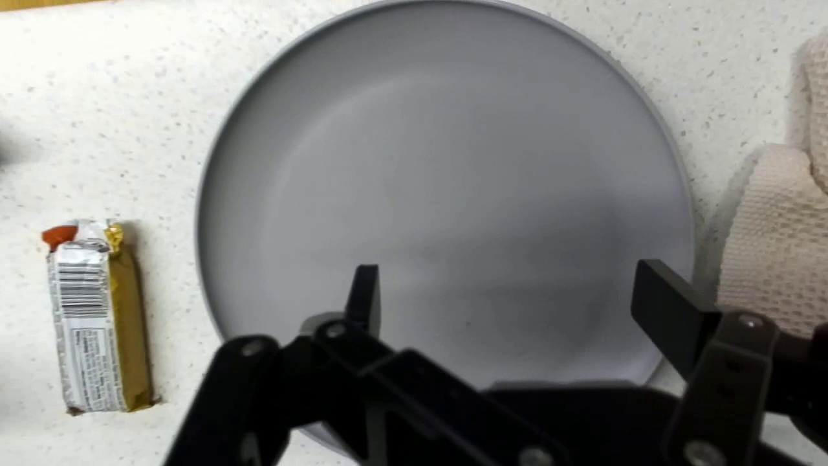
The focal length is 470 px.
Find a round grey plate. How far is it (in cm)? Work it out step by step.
Position in the image: (453, 129)
Opposite edges: (215, 143), (693, 233)
Apparent size = √((693 − 215)² + (233 − 143)²) = 486 px
Real size ≈ 26.2 cm
Distance = focal length × real size ÷ apparent size = 470 × 26.2 ÷ 486 = 25.3 cm
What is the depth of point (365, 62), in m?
0.25
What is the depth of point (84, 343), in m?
0.28
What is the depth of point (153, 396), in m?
0.30
